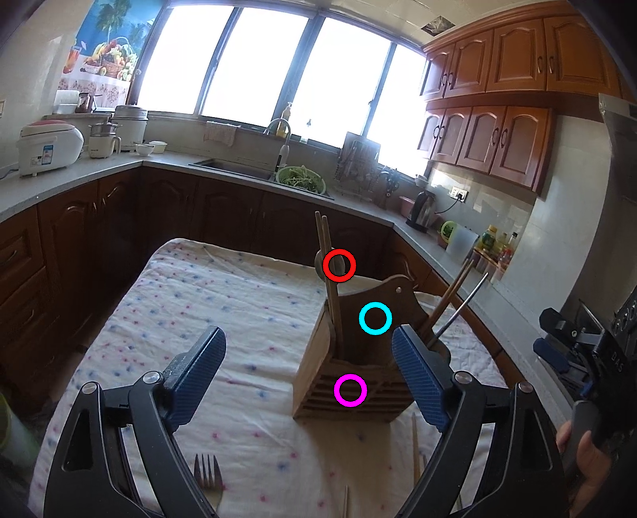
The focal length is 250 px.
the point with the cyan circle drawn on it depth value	26.1 cm
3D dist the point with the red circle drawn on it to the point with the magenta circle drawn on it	13.1 cm
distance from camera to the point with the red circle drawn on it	24.4 cm
